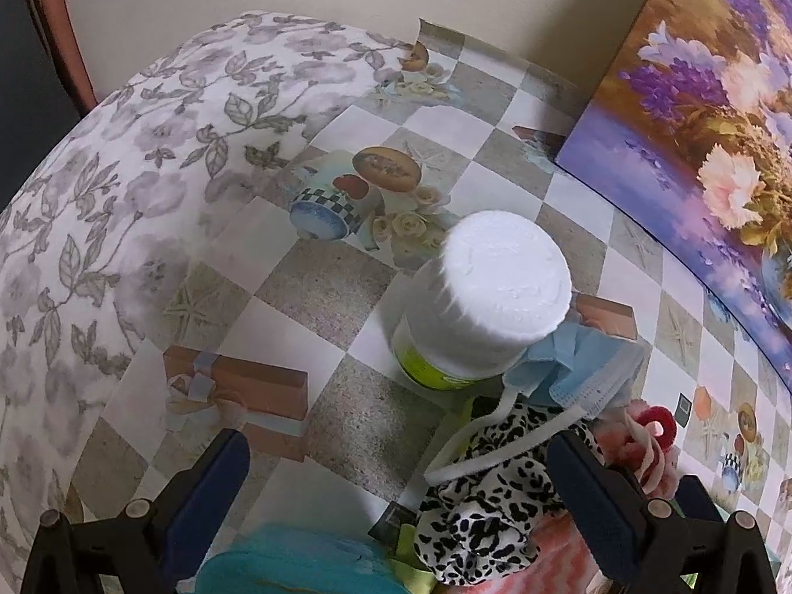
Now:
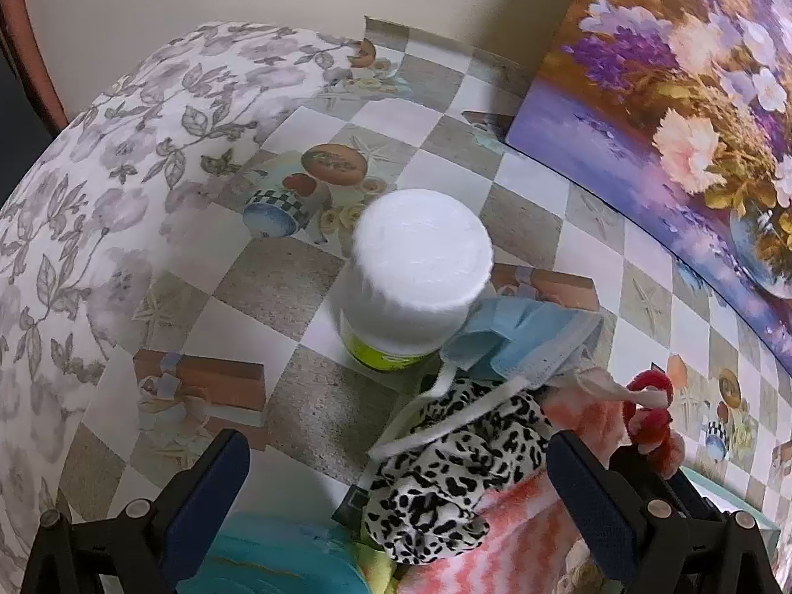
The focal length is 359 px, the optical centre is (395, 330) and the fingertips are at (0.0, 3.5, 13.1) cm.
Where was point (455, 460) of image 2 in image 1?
[515, 485]
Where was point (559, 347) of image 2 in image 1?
[609, 378]
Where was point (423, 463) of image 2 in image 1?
[487, 488]
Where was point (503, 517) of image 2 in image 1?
[548, 541]
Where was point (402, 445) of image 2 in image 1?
[462, 469]
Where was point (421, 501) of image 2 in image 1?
[481, 525]
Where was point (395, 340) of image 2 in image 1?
[459, 362]
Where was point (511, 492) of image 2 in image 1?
[561, 517]
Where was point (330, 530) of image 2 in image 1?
[369, 546]
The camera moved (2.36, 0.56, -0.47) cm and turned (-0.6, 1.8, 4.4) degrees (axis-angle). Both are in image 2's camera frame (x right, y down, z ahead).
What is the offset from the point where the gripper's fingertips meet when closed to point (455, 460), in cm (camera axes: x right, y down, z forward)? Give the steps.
In image 1: (515, 485)
Lens distortion: too large to triangulate
Estimated depth ≈ 13.3 cm
Right of the camera ≈ 2.4 cm
Down from the camera ≈ 5.1 cm
From the fingertips = (right, down, depth) − fingertips = (2.4, 5.1, 13.3) − (0.0, 3.5, 13.1) = (2.4, 1.6, 0.2) cm
Would the fingertips close on that exact spot? maybe
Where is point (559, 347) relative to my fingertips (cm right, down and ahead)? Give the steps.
In image 1: (609, 378)
Lens distortion: too large to triangulate
Estimated depth ≈ 16.2 cm
Right of the camera ≈ 8.0 cm
Down from the camera ≈ 0.8 cm
From the fingertips = (right, down, depth) − fingertips = (8.0, 0.8, 16.2) − (0.0, 3.5, 13.1) = (8.0, -2.7, 3.1) cm
Would the fingertips close on that exact spot? no
